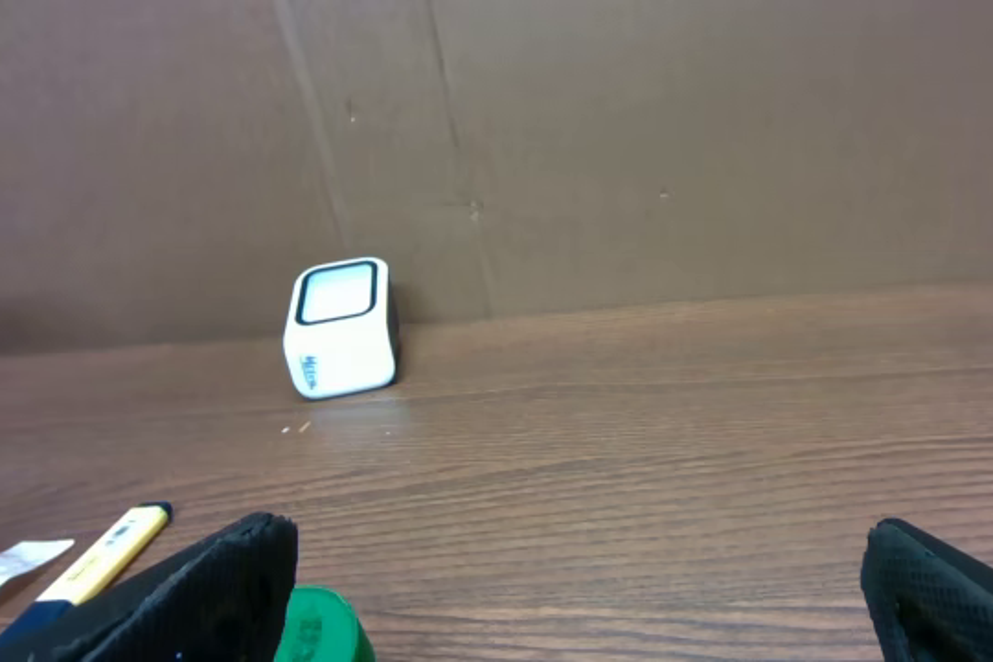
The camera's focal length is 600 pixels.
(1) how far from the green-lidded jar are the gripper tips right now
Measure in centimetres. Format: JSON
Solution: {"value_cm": 16.0}
